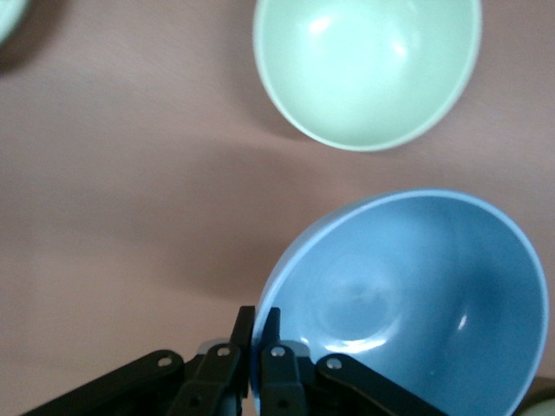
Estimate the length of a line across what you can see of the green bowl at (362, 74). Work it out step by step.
True size ≈ 13.1 cm
Edges: (260, 75), (470, 75)
Size in the image = 470 - 260 = 210 px
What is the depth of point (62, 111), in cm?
26.4
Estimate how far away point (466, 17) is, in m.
0.204
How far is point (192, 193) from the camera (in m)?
0.282
